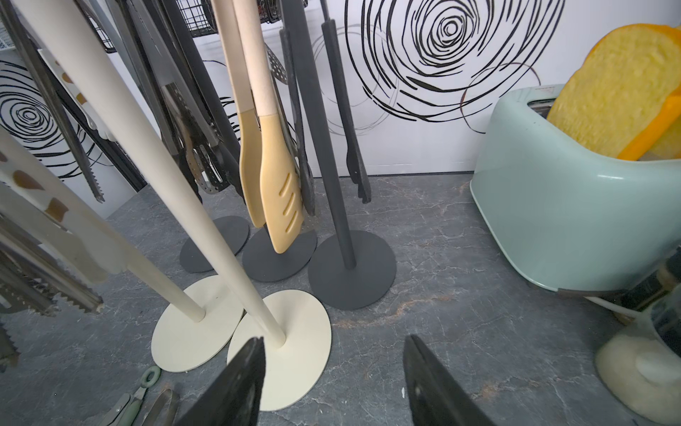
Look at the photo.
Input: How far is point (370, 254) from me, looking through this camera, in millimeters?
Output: About 389 mm.
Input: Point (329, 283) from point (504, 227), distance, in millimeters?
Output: About 255 mm.
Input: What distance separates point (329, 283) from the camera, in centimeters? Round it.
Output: About 36 cm.
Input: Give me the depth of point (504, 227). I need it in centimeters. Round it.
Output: About 32 cm.
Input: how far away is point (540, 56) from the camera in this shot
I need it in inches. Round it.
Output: About 15 in.
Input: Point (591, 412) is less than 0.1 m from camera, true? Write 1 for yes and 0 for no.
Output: 0
